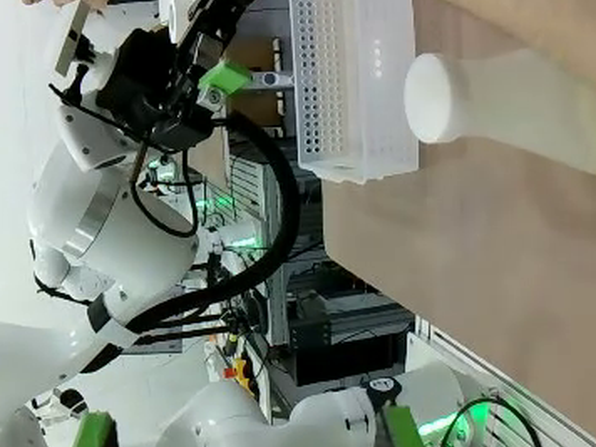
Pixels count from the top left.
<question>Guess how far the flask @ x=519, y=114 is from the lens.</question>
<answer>approx. 34.8 cm</answer>
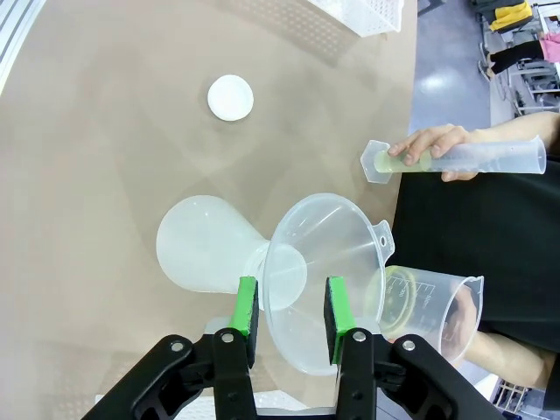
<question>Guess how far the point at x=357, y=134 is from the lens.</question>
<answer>approx. 46.7 cm</answer>
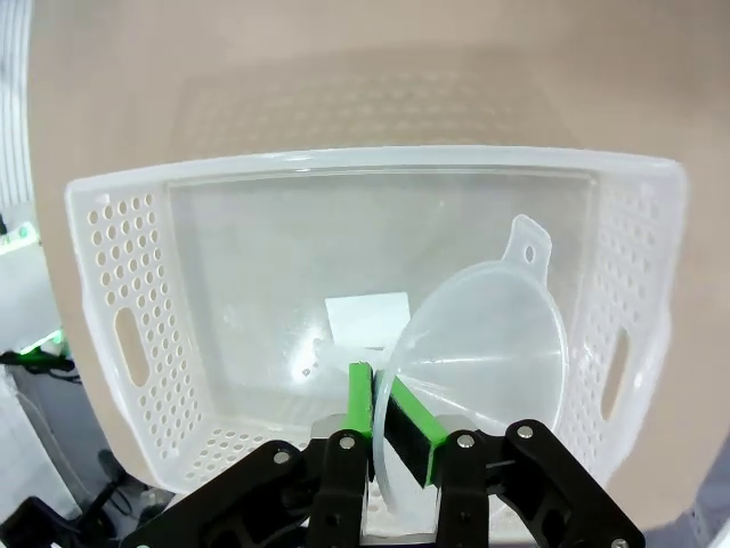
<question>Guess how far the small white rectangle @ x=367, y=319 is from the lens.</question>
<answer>approx. 24.9 cm</answer>
